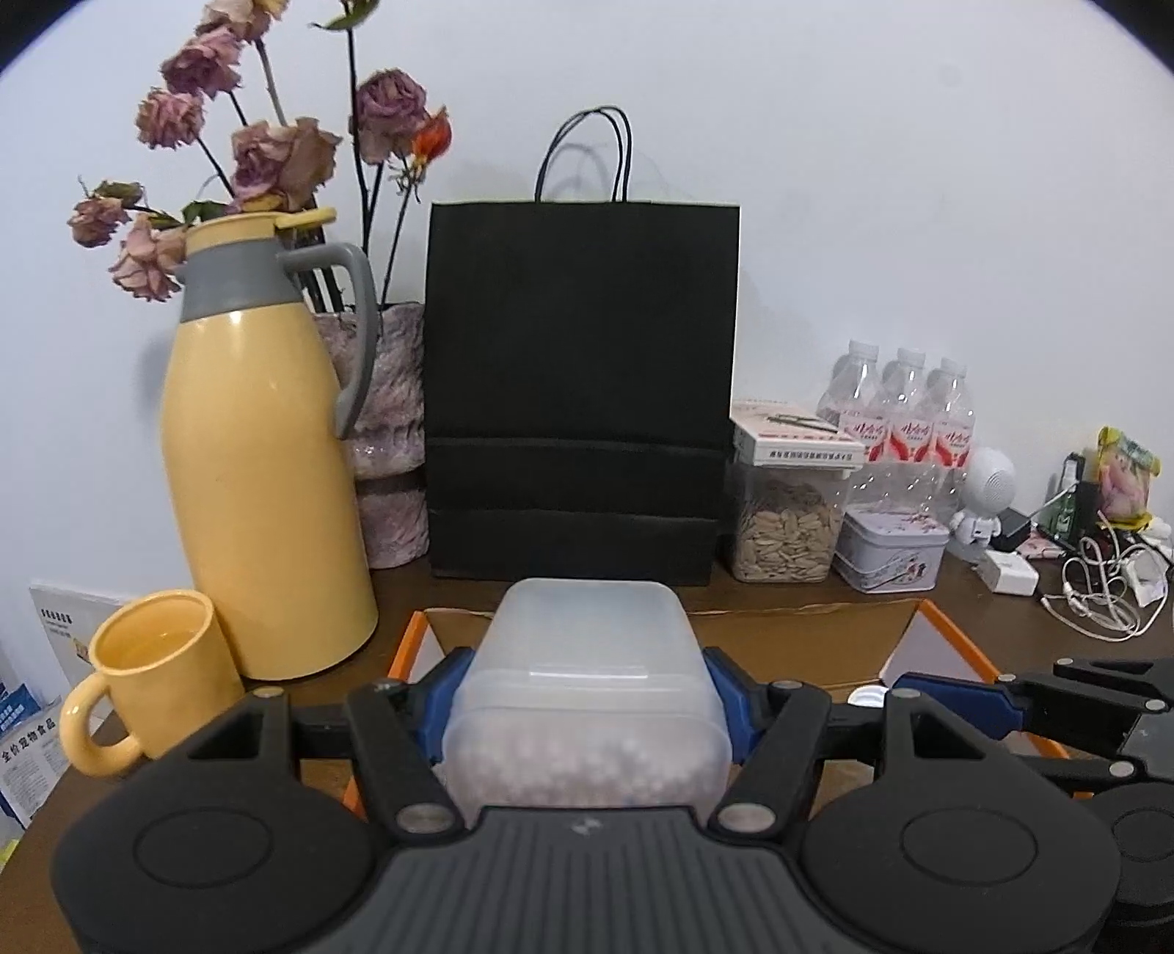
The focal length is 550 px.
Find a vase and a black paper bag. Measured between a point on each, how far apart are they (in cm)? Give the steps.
Vase: at (385, 448), depth ≈ 44.0 cm
Black paper bag: at (580, 326), depth ≈ 41.1 cm
Difference across the image ≈ 19.1 cm
Depth difference = 44.0 − 41.1 = 2.9 cm
Straight-line distance = √(difference across the image² + depth difference²) = √(19.1² + 2.9²) = 19.3 cm
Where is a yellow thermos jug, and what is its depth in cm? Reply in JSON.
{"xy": [254, 425], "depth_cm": 27.9}
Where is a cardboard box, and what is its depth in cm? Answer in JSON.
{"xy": [837, 647], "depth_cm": 33.1}
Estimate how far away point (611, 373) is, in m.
0.42
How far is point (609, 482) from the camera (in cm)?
45.6
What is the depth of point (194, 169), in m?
0.41
